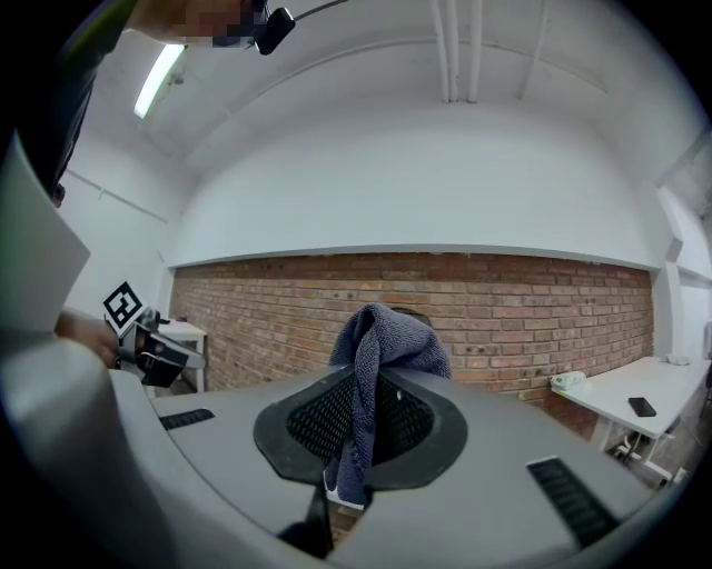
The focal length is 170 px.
[INFO] shallower of point (x=332, y=370) and point (x=299, y=251): point (x=332, y=370)
[INFO] distance camera to the cloth seen at (x=366, y=383): 9.1 cm
[INFO] point (x=382, y=325) depth from viewpoint: 10.1 cm
